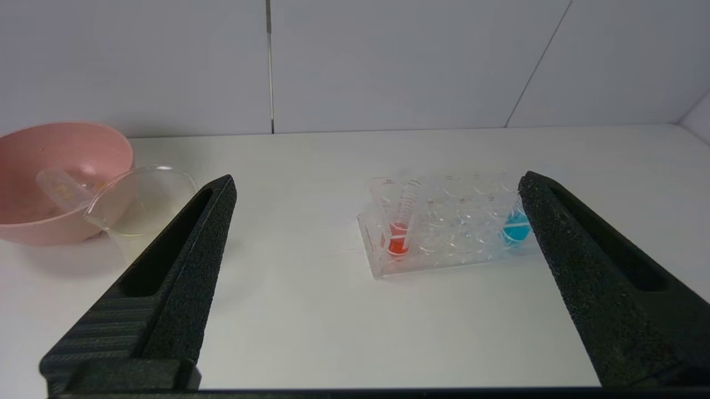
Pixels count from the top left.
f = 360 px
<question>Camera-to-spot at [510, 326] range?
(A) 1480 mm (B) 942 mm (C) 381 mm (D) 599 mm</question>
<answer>(C) 381 mm</answer>
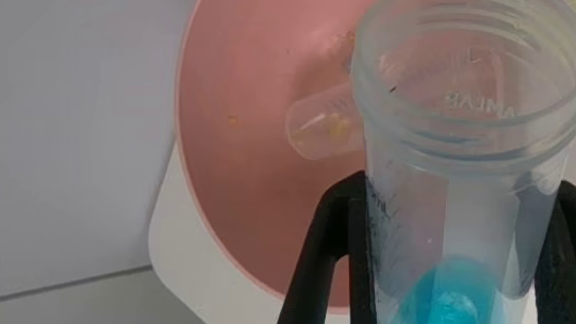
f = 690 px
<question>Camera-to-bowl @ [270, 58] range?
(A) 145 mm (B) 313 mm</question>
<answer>(B) 313 mm</answer>
